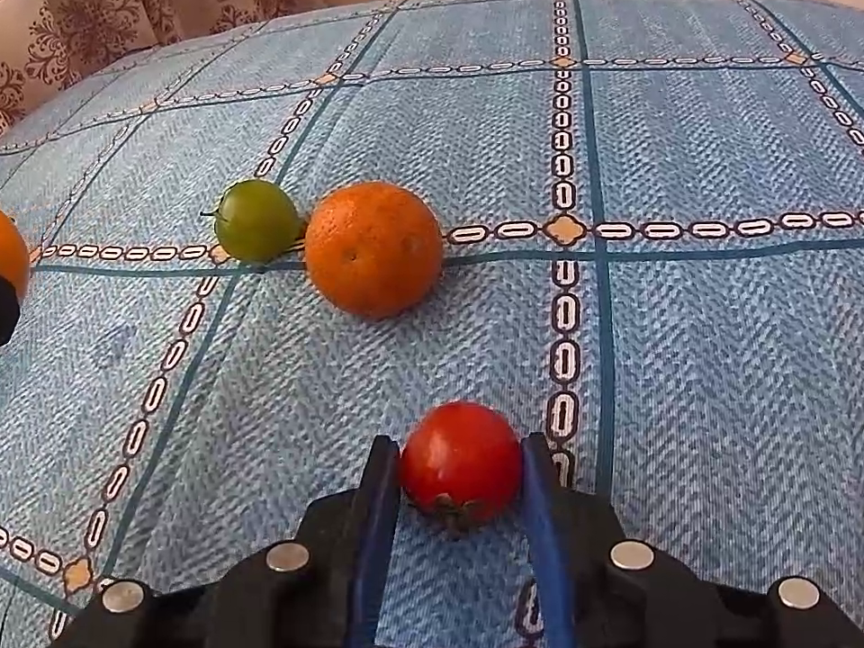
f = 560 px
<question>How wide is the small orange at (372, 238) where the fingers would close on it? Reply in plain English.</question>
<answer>My estimate is 39 mm.</answer>
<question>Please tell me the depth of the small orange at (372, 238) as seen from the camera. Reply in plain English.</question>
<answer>Estimated at 145 mm.</answer>
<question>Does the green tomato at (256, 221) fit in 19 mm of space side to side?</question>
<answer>Nope.</answer>
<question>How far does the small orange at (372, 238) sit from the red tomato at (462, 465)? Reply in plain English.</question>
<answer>~66 mm</answer>
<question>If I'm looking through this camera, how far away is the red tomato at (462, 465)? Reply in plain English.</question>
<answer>Around 109 mm.</answer>
